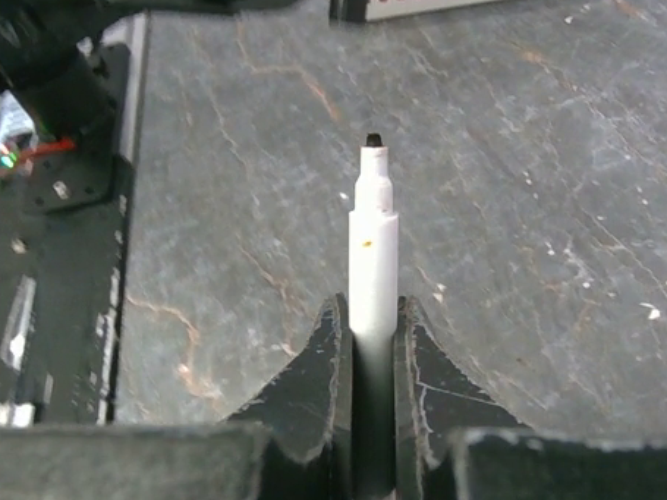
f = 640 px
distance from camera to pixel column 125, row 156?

Maybe 20.9 in.

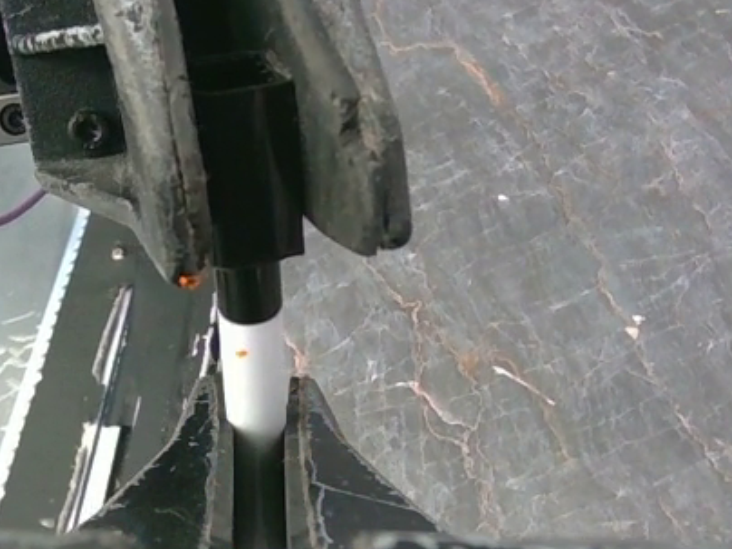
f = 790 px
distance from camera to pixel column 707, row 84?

Maybe 17.6 in.

